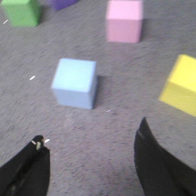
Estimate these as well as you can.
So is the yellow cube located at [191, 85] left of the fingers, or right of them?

right

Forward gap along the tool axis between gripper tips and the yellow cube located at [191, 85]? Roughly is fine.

roughly 18 centimetres

